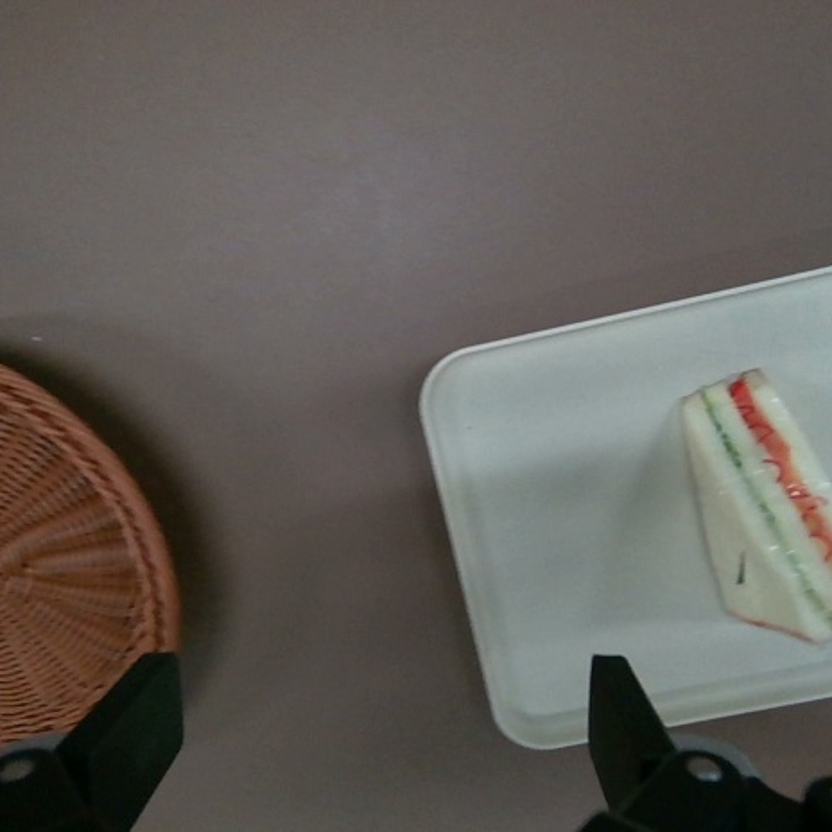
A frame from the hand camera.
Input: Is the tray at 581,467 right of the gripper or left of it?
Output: For alignment with the tray at 581,467, the direction of travel is right.
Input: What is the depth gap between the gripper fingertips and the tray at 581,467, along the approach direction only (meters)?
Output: The gripper's remaining advance to be level with the tray at 581,467 is 0.253 metres.
